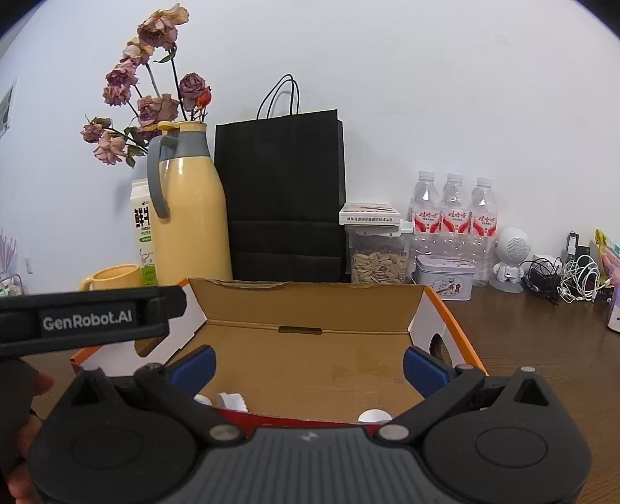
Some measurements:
In camera coordinates, the seed jar at (x=379, y=259) has a depth of 0.480 meters.
The camera depth at pixel (x=548, y=175) is 0.457 meters.
In the real scene, pixel (x=356, y=199) and pixel (x=133, y=451) are separated by 0.592 meters, point to point.
The difference in camera distance, the yellow jug at (x=190, y=209) minus pixel (x=133, y=451), is 0.360 meters.
Relative to the camera, pixel (x=195, y=267) sits at a depth of 0.429 meters.
